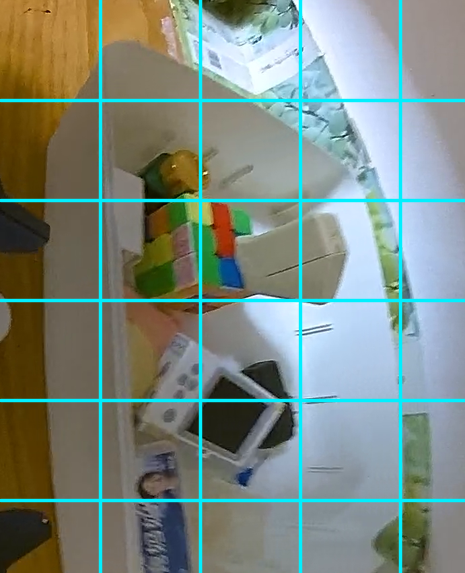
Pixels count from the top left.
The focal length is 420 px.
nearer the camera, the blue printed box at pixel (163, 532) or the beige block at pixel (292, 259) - The blue printed box
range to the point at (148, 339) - 21.6 cm
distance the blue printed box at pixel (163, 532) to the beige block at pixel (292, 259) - 15.2 cm
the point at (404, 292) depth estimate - 32.9 cm
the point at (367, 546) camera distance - 26.4 cm
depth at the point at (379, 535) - 29.5 cm
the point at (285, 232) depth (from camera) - 21.3 cm
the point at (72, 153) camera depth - 18.5 cm
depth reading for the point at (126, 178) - 23.1 cm
